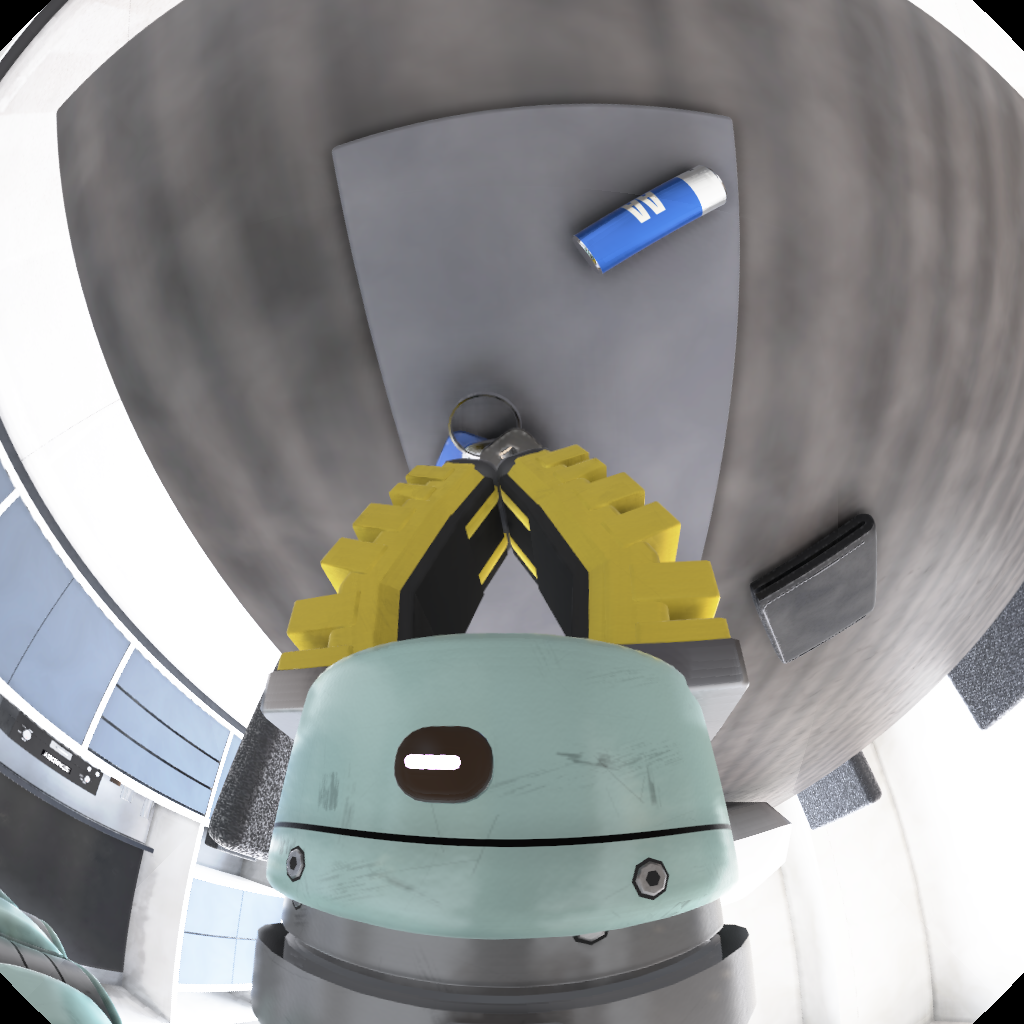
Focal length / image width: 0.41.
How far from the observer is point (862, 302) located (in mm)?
118

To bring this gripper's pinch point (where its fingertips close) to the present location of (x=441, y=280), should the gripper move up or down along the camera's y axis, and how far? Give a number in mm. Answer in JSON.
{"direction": "up", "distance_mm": 75}

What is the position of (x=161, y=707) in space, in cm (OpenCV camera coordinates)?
(-203.8, 113.7, 161.0)

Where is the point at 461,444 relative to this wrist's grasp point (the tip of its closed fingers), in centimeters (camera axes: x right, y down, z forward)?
(-1.6, -2.7, 3.4)

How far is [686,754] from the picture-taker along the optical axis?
0.130ft

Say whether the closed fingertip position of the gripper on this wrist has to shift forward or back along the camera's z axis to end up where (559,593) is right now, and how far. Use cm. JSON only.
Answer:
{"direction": "back", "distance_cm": 2.6}

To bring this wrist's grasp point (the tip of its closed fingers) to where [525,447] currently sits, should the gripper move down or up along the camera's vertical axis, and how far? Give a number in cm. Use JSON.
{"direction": "up", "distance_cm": 2.5}

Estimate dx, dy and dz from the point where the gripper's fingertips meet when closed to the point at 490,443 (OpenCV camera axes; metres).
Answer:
(-0.005, -0.026, 0.030)

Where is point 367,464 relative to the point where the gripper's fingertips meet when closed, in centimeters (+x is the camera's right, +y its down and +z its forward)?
(-6.0, -2.2, 5.2)

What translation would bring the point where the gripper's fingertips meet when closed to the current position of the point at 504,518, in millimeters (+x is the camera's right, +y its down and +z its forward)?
(0, 0, 2)

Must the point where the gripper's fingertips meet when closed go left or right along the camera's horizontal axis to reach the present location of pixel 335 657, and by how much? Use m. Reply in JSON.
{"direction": "left", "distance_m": 0.029}

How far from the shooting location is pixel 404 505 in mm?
100

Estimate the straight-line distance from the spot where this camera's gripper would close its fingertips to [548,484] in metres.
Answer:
0.024

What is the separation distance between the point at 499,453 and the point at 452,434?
0.061 feet

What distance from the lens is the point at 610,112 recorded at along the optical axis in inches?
3.20

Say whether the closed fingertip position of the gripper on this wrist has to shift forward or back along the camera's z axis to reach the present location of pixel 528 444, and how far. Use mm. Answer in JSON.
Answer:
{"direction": "forward", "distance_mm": 29}

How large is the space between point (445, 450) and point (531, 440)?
3.3cm

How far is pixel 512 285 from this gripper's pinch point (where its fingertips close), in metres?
0.074

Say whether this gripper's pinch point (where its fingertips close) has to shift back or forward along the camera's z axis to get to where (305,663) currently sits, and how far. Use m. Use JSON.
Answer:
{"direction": "back", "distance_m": 0.054}
